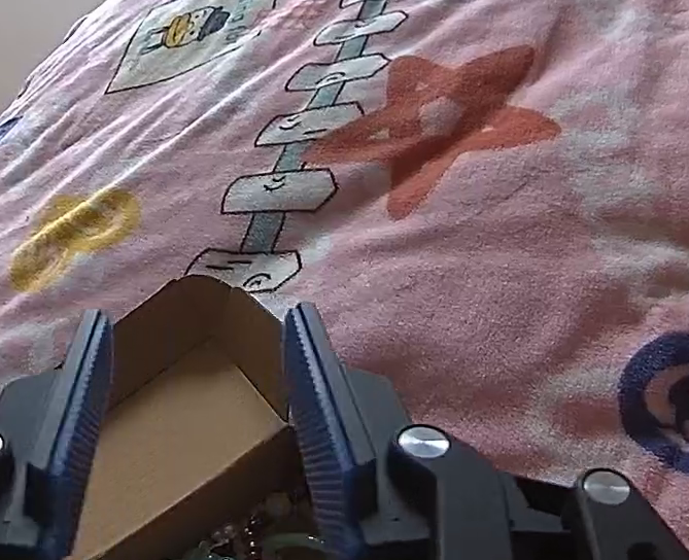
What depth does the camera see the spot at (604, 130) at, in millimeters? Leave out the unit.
343

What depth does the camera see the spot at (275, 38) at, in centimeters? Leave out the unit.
54.4

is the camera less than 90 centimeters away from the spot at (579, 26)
yep

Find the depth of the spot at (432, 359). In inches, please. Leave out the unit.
12.0

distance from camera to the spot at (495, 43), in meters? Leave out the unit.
0.429

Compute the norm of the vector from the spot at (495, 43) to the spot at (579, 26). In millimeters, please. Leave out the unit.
69

